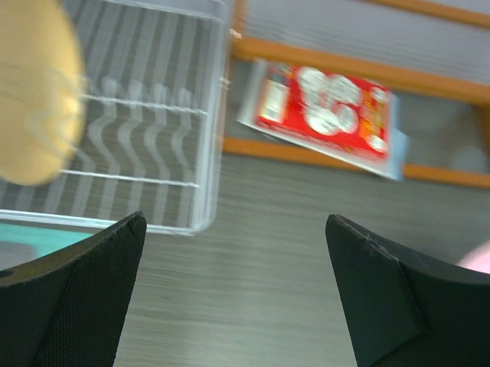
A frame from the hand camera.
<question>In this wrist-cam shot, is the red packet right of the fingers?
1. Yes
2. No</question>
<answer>1.</answer>
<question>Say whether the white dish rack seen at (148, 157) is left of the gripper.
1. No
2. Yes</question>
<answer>2.</answer>
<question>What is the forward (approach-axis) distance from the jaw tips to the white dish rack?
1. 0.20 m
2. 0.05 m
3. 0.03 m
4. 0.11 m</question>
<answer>1.</answer>
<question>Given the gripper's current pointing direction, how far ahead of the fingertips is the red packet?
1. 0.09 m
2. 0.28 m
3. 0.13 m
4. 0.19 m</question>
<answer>2.</answer>
